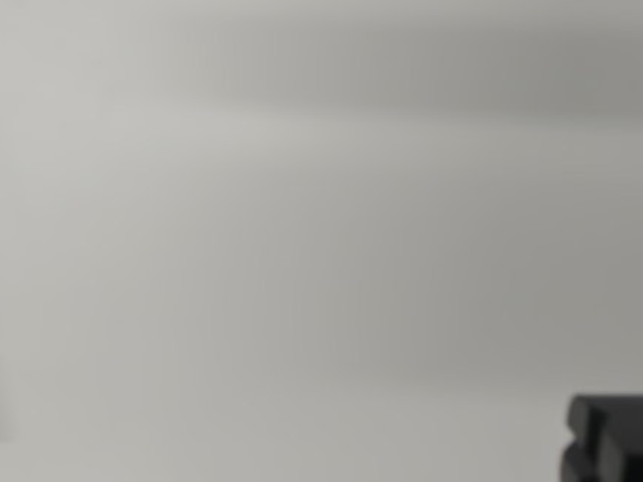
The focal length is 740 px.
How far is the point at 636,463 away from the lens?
9.4cm

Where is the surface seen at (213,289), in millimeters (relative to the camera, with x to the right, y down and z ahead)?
(-59, 27, 404)

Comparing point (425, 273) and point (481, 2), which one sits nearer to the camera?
point (481, 2)

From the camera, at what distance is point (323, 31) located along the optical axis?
37.1 centimetres

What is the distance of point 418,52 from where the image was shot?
1.232 feet

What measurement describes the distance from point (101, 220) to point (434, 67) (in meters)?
0.19

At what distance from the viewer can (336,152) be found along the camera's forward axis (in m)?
0.39

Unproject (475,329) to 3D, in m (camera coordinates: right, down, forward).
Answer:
(0.084, 0.048, 0.417)

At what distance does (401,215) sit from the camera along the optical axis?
0.40m

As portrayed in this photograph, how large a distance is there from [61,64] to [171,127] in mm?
63

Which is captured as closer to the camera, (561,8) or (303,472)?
(561,8)

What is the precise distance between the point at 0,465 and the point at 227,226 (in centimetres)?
19.4

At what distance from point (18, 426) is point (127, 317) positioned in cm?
9.2

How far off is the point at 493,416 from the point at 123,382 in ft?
0.68

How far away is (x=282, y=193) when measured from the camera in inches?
15.43

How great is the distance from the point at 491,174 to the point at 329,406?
0.512 ft

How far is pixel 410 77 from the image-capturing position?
1.243 feet

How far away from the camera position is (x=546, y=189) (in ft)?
1.31

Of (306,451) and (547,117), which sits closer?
(547,117)

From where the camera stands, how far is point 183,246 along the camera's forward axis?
397 millimetres

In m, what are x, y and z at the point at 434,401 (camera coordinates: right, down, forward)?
(0.063, 0.090, 0.427)
